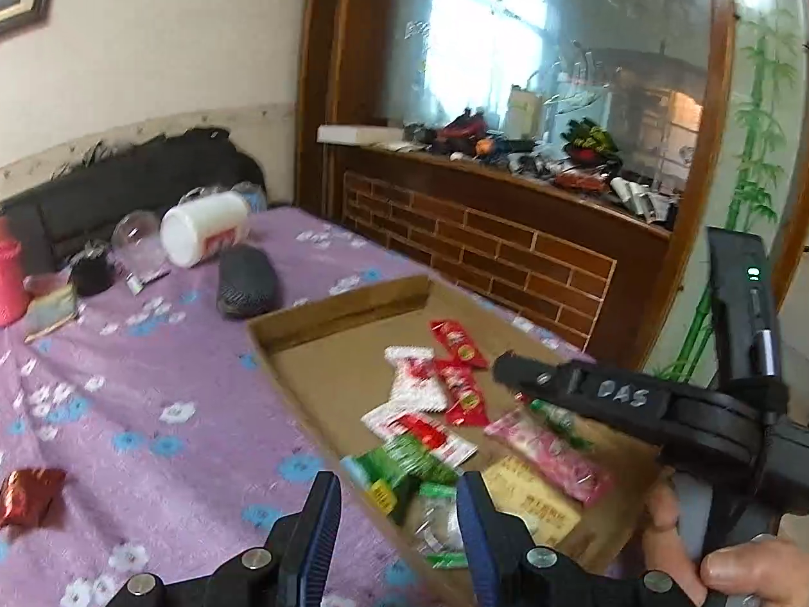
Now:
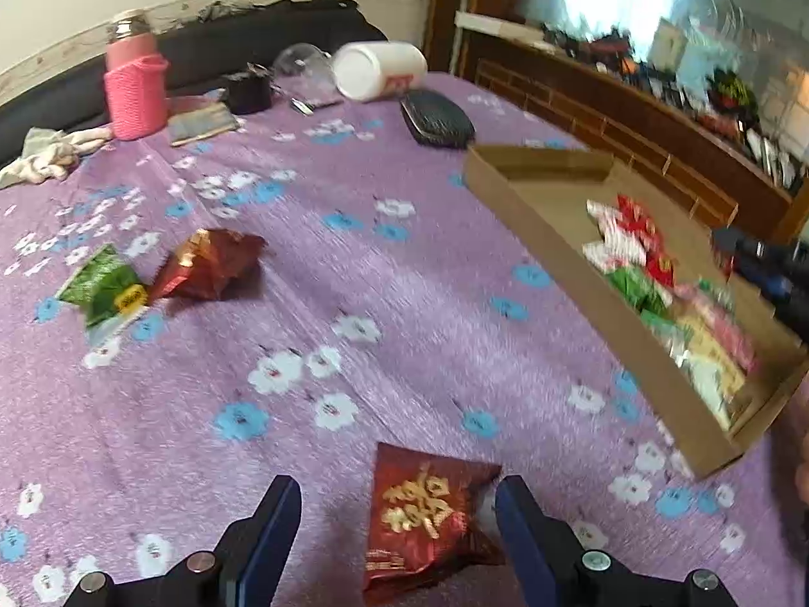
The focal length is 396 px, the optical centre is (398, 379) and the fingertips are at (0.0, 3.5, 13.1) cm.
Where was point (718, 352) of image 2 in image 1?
[539, 494]
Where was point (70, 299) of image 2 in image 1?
out of view
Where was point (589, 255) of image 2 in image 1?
[370, 424]
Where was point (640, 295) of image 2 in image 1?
[401, 474]
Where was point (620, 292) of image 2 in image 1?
[371, 480]
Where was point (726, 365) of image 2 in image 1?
[550, 508]
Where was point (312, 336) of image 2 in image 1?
[97, 565]
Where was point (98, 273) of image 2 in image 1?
out of view
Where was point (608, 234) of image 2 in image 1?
[396, 389]
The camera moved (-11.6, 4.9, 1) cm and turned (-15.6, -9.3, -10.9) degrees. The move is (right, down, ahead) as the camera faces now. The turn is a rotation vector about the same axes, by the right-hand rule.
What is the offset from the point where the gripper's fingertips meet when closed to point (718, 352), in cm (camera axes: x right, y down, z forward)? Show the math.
Match in image 1: (539, 494)
Lens distortion: too large to triangulate
Estimated depth ≈ 21.8 cm
Right of the camera ≈ 23.3 cm
Down from the camera ≈ -2.0 cm
Offset = (right, down, depth) - fingertips = (23.3, -2.0, 21.8) - (0.0, 3.5, 13.1) = (23.3, -5.5, 8.7) cm
Between the fingers? no
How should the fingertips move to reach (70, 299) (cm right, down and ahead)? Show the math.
Match in image 1: out of view, so can't triangulate
Estimated depth ≈ 17.9 cm
Right of the camera ≈ -20.4 cm
Down from the camera ≈ -5.0 cm
Offset = (right, down, depth) - fingertips = (-20.4, -5.0, 17.9) - (0.0, 3.5, 13.1) = (-20.4, -8.5, 4.8) cm
Between the fingers? no
